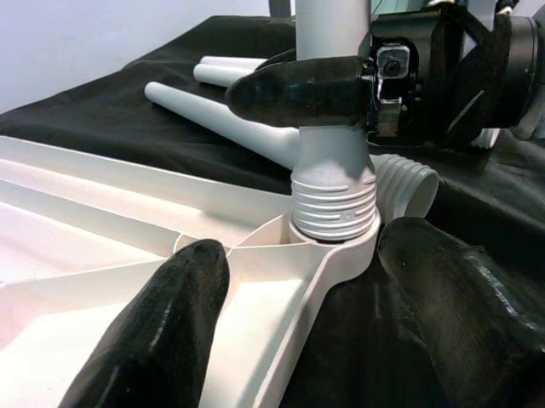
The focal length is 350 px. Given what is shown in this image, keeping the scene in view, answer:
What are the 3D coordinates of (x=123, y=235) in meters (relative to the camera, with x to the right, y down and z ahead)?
(-0.108, 0.024, 0.241)

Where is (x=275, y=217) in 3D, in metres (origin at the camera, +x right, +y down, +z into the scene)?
(-0.001, 0.011, 0.244)

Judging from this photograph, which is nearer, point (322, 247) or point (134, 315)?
point (134, 315)

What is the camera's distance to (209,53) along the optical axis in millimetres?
571

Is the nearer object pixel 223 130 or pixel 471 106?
pixel 471 106

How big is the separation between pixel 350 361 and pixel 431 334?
11.7 cm

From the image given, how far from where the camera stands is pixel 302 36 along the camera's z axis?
0.530ft

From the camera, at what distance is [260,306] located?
18.8 cm

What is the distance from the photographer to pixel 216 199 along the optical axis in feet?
0.869

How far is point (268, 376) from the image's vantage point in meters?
0.149

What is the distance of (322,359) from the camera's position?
0.184m

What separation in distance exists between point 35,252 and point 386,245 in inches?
10.10

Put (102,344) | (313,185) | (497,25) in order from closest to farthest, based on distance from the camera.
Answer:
(102,344) → (497,25) → (313,185)

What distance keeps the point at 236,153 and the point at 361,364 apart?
0.219m

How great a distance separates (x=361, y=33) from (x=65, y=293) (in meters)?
0.218

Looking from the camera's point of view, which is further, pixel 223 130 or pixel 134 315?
pixel 223 130

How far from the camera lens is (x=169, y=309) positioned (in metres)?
0.065

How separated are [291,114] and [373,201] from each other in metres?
0.076

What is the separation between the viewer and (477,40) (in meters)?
0.145

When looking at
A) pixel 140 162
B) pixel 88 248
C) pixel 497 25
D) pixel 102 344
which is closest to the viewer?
pixel 102 344

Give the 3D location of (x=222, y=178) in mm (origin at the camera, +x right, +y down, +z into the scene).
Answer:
(-47, -21, 300)

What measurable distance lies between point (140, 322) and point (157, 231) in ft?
0.571

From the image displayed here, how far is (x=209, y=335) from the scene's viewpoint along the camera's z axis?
0.082 meters
